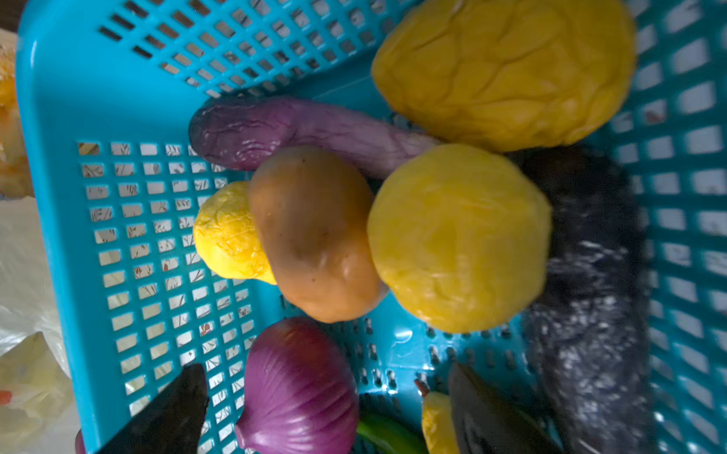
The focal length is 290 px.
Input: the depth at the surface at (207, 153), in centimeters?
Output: approximately 15.6 centimeters
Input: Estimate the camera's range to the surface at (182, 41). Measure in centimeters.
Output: approximately 12.4 centimeters
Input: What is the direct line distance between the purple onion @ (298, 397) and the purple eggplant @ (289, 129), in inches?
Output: approximately 4.9 inches
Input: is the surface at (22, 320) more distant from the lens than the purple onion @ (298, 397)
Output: yep
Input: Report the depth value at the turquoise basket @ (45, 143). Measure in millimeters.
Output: approximately 112 millimeters
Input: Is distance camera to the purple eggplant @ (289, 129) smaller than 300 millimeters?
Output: yep
